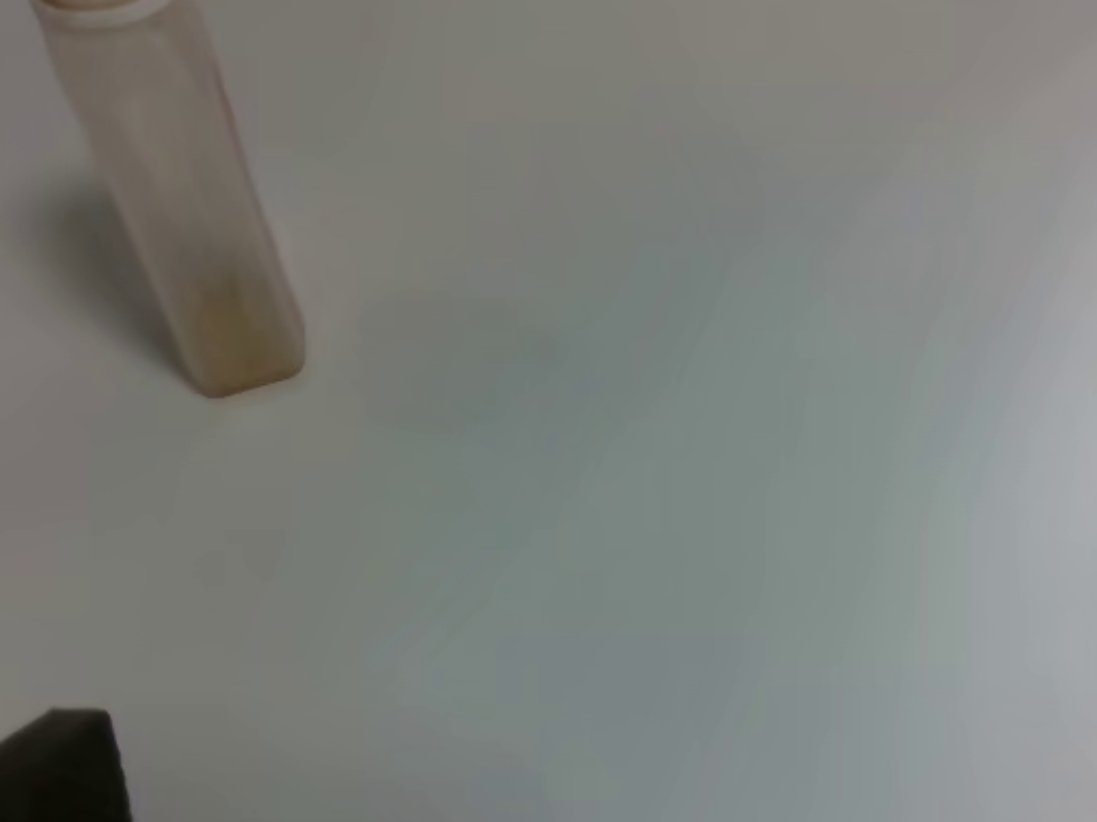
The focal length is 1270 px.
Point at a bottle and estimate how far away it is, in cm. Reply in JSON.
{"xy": [130, 49], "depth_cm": 35.3}
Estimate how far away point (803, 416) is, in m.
0.434
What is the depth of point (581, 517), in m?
0.409
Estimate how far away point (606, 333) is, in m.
0.459
